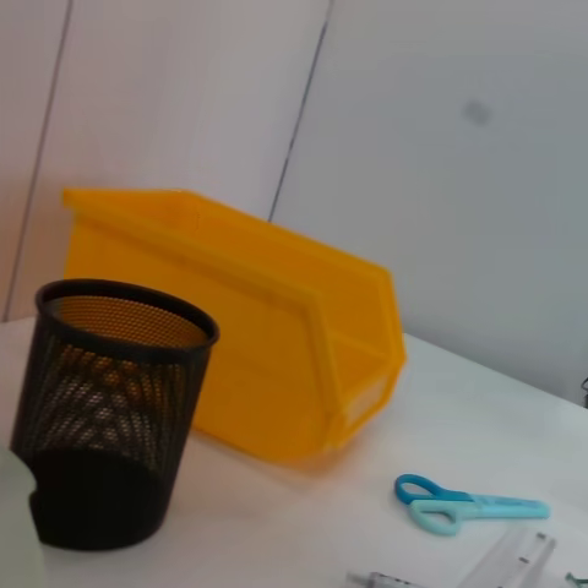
Input: What would a ruler say the pen holder is, lengthwise? Answer in inches. Leave out the unit.
Output: 5.0
Input: What's the depth to the scissors? Answer in inches. Leave out the unit.
Output: 18.6
Input: What's the spatial distance between the scissors located at x=457, y=507 and the pen holder located at x=120, y=349? Answer in inches. Leave out the unit.
Output: 9.9
Input: From where this photo was taken, how far away is the pen holder? Answer in inches. Leave out the unit.
Output: 12.2
